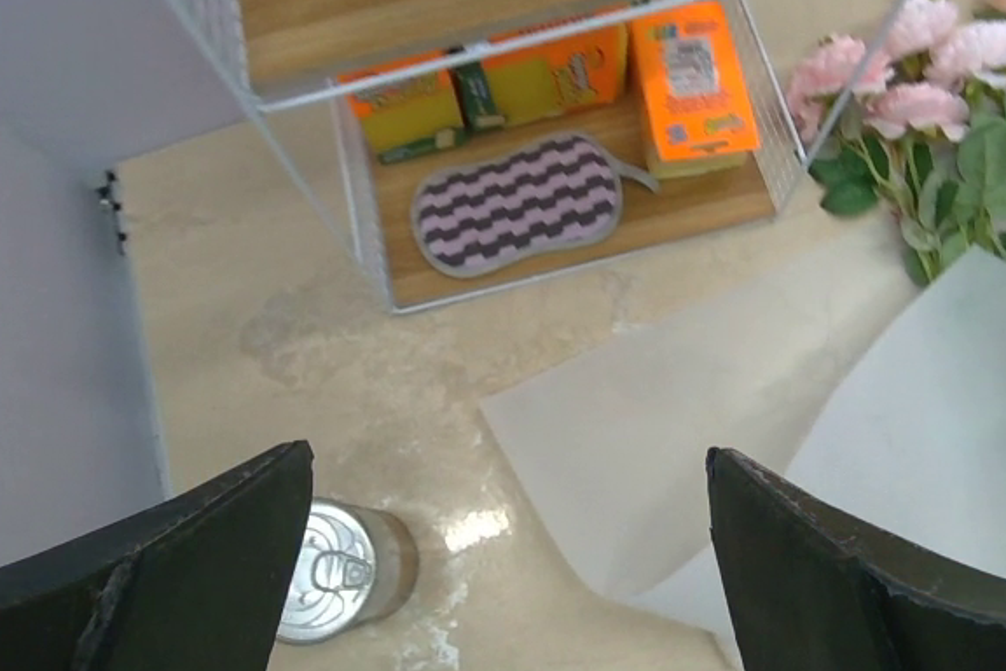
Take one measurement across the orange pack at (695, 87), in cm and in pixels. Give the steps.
Physical size ≈ 7.4 cm
Opposite edges: (643, 99), (743, 78)
Apparent size = √((743 - 643)² + (99 - 78)²) = 102 px
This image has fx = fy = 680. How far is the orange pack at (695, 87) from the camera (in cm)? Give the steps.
Depth = focal length × physical size / apparent size = 680 × 7.4 / 102 = 49.3 cm
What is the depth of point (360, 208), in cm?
50.5
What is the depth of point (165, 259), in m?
0.533
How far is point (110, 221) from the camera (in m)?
0.567
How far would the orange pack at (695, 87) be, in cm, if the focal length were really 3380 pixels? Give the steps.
Depth = focal length × physical size / apparent size = 3380 × 7.4 / 102 = 245.2 cm
